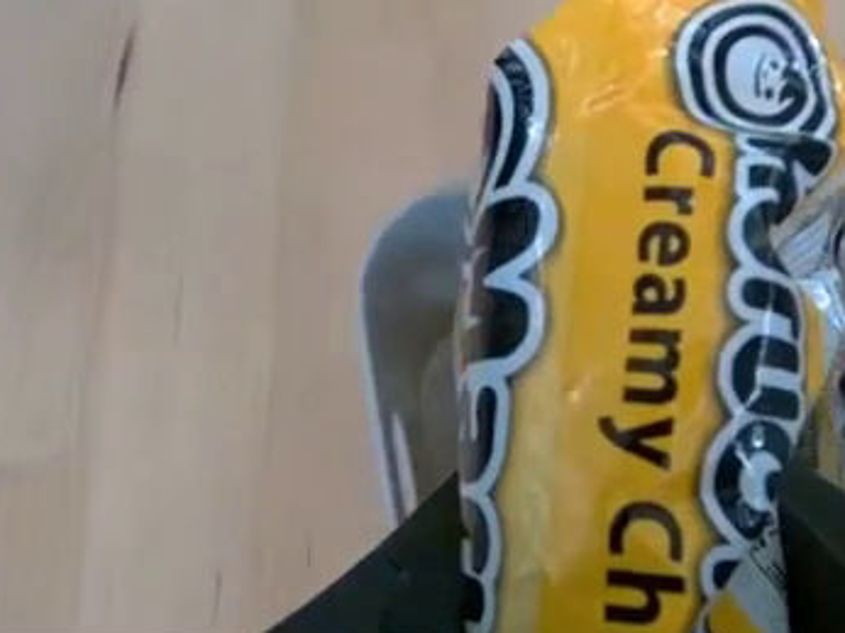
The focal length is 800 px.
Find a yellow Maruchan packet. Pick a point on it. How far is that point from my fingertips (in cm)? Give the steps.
Where the fingertips would meet: pixel (593, 499), depth ≈ 10.9 cm
Yellow Maruchan packet: pixel (675, 113), depth ≈ 7.3 cm
Forward = object depth - fingertip depth = 7.3 - 10.9 = -3.6 cm
Right of the fingertips ≈ 0.4 cm
Down from the fingertips ≈ -4.2 cm
Total distance = √(forward² + right² + down²) = √((-3.6)² + 0.4² + (-4.2)²) = 5.5 cm
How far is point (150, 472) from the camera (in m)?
0.222
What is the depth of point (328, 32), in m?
0.258
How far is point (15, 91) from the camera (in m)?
0.246
